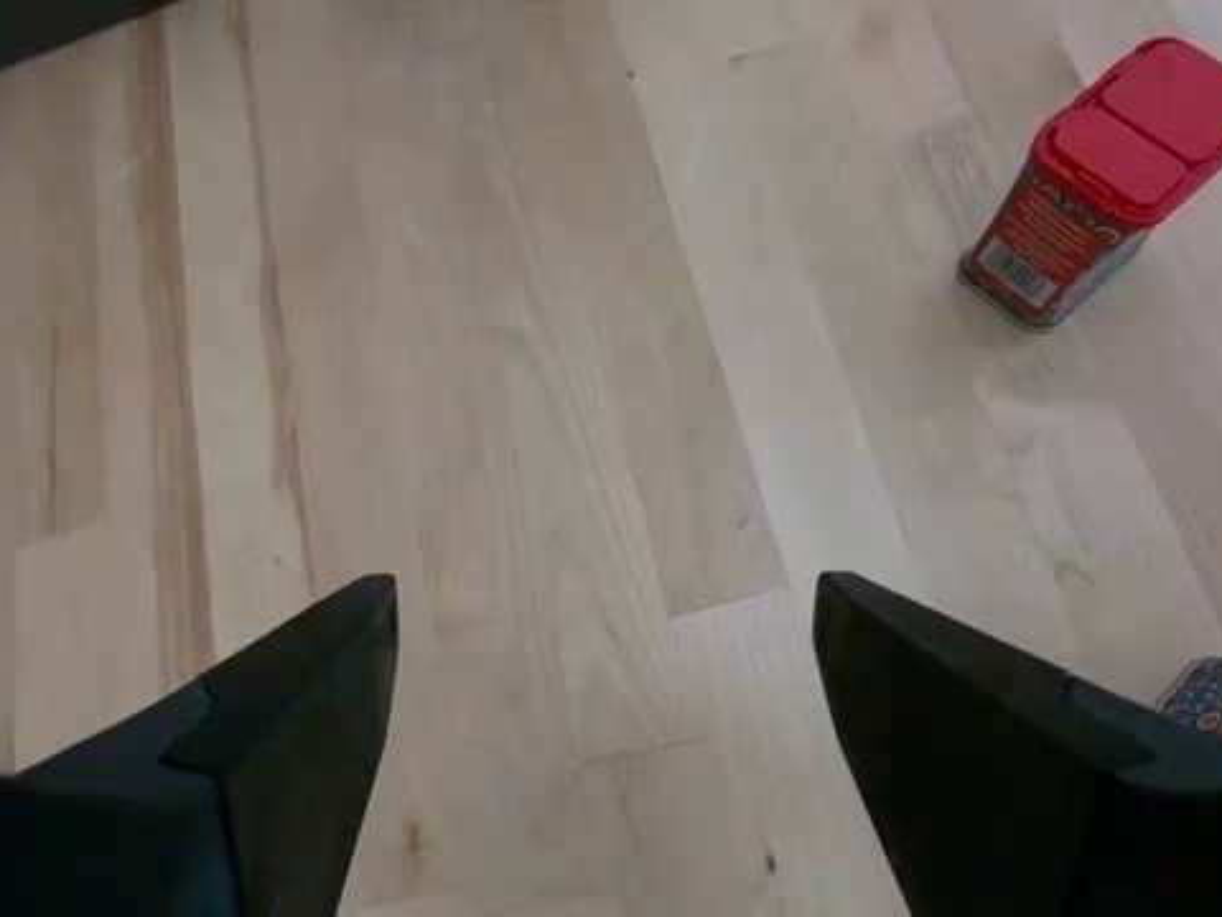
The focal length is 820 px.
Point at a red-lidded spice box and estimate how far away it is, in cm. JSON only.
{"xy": [1131, 149], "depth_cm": 26.1}
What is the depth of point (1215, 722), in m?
0.254
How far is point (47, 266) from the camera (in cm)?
41.9
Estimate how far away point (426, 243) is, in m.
0.387
